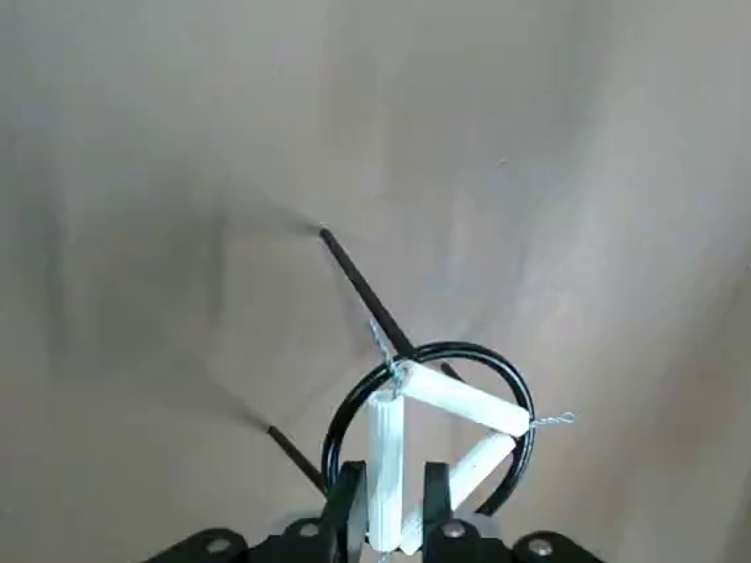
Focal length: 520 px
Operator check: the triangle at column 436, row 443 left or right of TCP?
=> right
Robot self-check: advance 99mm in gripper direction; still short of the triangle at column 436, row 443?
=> yes
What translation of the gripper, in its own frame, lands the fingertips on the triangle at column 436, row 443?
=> right: 13mm, then down: 51mm, then forward: 178mm
